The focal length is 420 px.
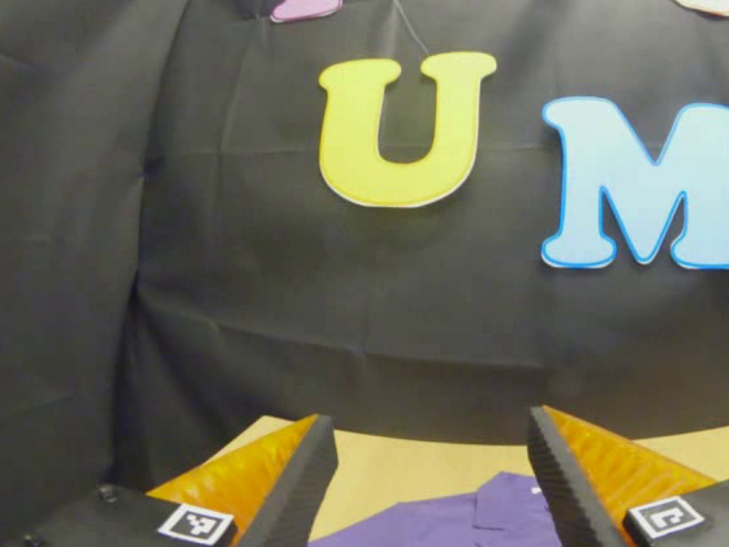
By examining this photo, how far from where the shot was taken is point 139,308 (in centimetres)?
61.2

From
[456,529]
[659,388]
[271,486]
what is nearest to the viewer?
[271,486]

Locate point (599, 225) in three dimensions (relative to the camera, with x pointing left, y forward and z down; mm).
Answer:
(-253, 395, -54)

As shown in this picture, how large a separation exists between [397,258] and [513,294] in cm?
14.0

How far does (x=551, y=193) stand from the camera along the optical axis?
41.4 centimetres

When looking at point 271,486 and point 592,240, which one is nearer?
point 271,486

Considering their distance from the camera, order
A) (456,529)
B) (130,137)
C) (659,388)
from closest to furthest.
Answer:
(456,529)
(659,388)
(130,137)

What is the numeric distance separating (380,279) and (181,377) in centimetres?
38.6

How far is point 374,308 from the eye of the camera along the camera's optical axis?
1.611 feet

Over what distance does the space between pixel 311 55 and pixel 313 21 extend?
0.07 metres

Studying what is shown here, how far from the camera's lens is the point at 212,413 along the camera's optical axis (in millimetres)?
602

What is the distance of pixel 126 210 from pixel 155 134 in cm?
14.6

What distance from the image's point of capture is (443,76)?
43.7cm

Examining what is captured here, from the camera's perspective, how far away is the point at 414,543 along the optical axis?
0.27 m

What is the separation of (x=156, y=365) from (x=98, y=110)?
468 millimetres

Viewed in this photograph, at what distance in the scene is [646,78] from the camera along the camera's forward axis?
0.35 m

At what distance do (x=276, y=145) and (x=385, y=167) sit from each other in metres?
0.16

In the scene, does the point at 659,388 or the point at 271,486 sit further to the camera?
the point at 659,388

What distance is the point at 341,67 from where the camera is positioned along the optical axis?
0.48 meters

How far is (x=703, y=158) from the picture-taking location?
0.34 metres

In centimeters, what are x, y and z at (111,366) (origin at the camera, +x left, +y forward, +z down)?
(43.6, 60.2, 19.0)

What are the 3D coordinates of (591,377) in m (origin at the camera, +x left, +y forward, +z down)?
(-0.254, 0.416, 0.144)

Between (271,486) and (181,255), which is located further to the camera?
(181,255)
